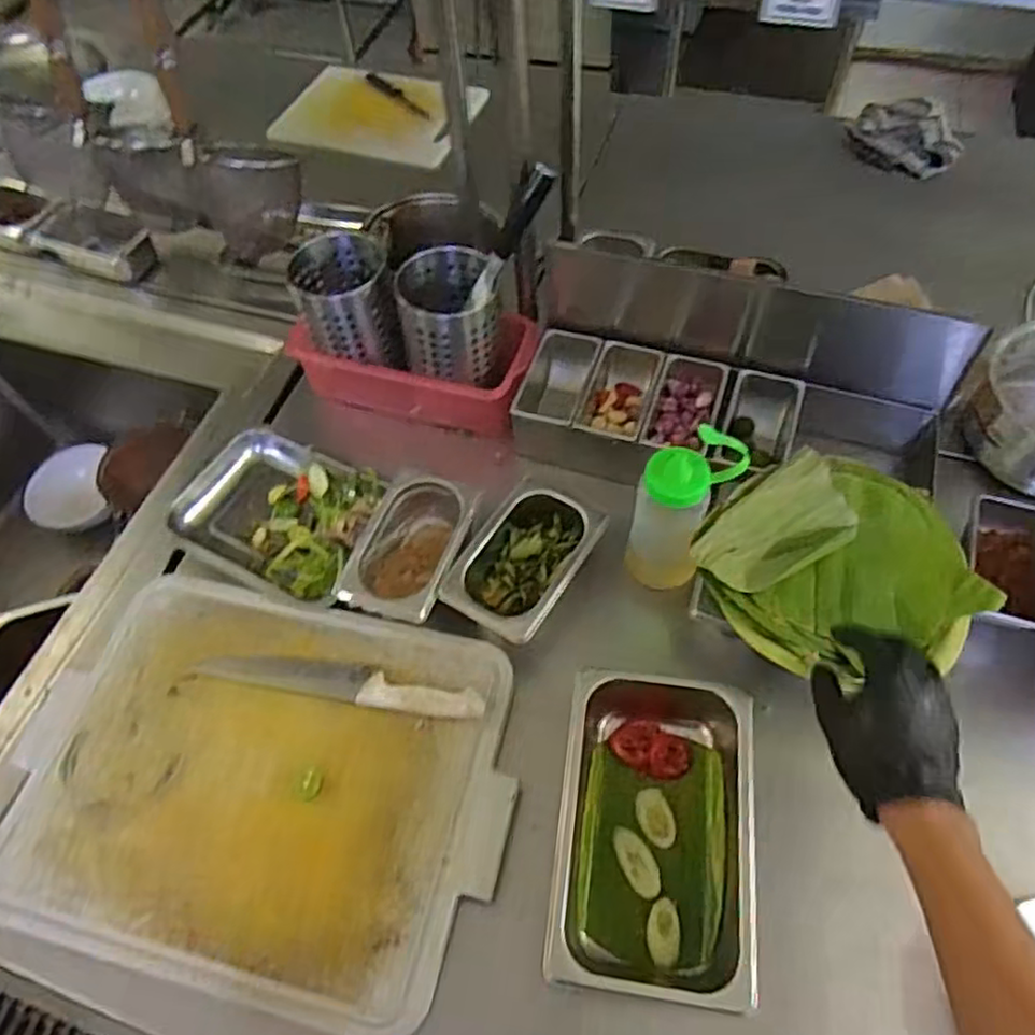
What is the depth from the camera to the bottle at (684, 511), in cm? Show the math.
Edges: (714, 428), (636, 580)
True size parallel to the image plane ~ 16.9 cm
Size in pixels = sqrt((714 - 636)**2 + (580 - 428)**2) = 171 px
Focal length ~ 740 px
Depth = focal length * true size / size in pixels = 740 * 16.9 / 171 = 73.1 cm
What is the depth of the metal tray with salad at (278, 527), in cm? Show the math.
Edges: (187, 484), (349, 559)
True size parallel to the image plane ~ 21.2 cm
Size in pixels = sqrt((349 - 187)**2 + (559 - 484)**2) = 179 px
Depth = focal length * true size / size in pixels = 740 * 21.2 / 179 = 87.6 cm
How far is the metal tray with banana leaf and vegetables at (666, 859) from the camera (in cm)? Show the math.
Edges: (649, 676), (649, 999)
True size parallel to the image plane ~ 28.6 cm
Size in pixels = 999 - 676 = 323 px
Depth = focal length * true size / size in pixels = 740 * 28.6 / 323 = 65.5 cm
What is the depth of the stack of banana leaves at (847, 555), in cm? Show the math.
Edges: (781, 463), (945, 675)
True size parallel to the image plane ~ 25.3 cm
Size in pixels = sqrt((945 - 781)**2 + (675 - 463)**2) = 268 px
Depth = focal length * true size / size in pixels = 740 * 25.3 / 268 = 69.9 cm
